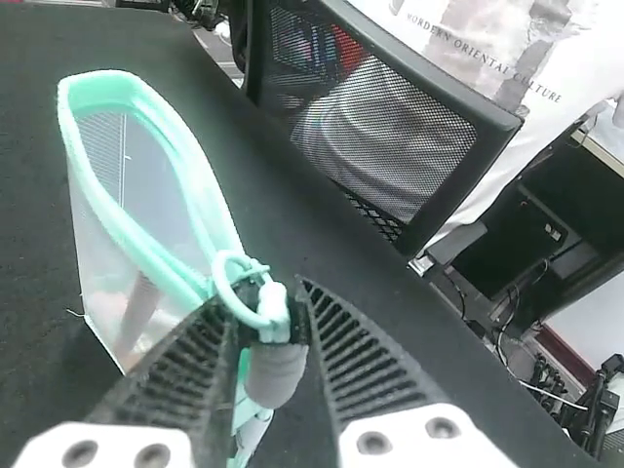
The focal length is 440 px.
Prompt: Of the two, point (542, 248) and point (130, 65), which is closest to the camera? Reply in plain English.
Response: The nearer to the camera, of point (542, 248) and point (130, 65), is point (130, 65).

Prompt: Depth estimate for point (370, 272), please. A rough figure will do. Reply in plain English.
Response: The photo places point (370, 272) at a depth of 49 centimeters.

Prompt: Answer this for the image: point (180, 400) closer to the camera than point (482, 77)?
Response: Yes.

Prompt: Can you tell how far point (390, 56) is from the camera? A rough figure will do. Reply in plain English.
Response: Seen from the camera, point (390, 56) lies at a depth of 52 centimeters.

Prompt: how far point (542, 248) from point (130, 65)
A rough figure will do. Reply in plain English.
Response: The real-world distance between point (542, 248) and point (130, 65) is approximately 96 centimeters.

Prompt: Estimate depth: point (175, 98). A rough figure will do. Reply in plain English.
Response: Measured from the camera, point (175, 98) is 54 centimeters away.

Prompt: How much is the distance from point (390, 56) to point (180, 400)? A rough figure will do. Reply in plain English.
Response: Taking depth into account, point (390, 56) and point (180, 400) are 51 centimeters apart.

